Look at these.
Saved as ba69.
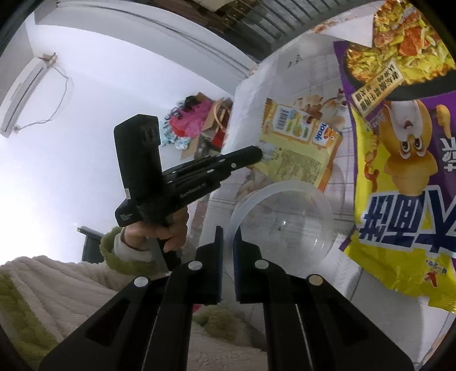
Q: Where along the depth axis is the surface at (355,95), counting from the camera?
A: Close to 10.5 cm.
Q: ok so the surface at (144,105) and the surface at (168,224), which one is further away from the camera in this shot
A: Farther: the surface at (144,105)
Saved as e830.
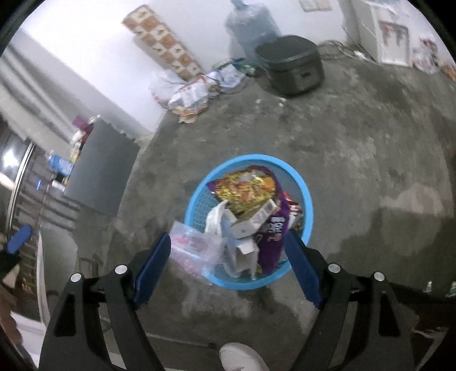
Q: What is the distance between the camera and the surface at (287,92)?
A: That's 61.6 cm.
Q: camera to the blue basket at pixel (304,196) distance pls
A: 24.9 cm from the camera.
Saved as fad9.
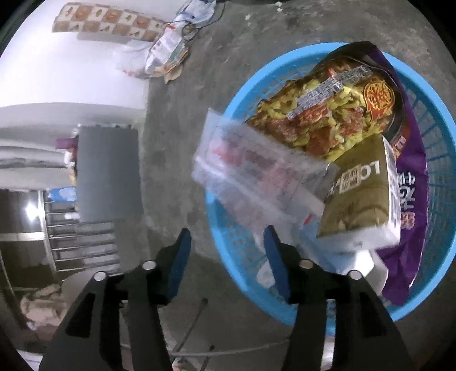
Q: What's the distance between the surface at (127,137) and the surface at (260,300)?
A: Roughly 112.3 cm in a straight line.
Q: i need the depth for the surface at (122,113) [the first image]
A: Roughly 126.6 cm from the viewpoint.
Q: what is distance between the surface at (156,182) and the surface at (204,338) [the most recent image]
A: They're about 83.0 cm apart.
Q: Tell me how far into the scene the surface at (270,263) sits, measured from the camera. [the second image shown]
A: About 24.6 cm from the camera.
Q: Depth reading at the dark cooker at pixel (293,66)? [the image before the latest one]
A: Roughly 47.9 cm from the viewpoint.
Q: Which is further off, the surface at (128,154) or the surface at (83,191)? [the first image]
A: The surface at (83,191) is farther.
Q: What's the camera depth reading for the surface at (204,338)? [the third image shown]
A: Depth: 63.9 cm.
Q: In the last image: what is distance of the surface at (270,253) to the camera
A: The depth is 9.5 cm.
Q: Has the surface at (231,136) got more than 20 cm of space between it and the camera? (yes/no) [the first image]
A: Yes
